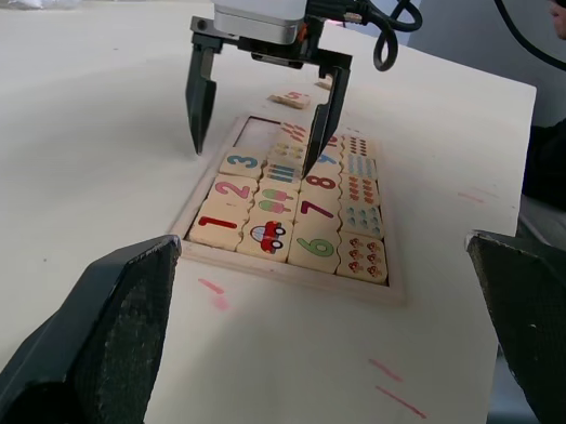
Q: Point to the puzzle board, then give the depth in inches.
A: (287, 228), 9.9 in
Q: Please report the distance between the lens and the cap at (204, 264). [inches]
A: I'd need a view that shows the cap, and this one doesn't.
